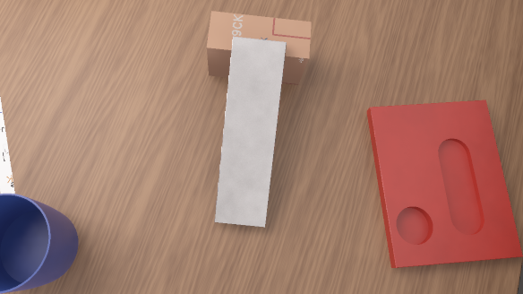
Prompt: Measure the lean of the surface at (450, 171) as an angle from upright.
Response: roughly 90 degrees

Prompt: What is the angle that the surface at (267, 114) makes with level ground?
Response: roughly 25 degrees

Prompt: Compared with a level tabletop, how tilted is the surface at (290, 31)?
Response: roughly 0 degrees

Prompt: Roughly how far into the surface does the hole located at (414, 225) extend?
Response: roughly 1.1 centimetres

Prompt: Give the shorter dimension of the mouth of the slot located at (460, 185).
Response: roughly 3.4 centimetres

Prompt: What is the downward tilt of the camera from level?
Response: roughly 76 degrees

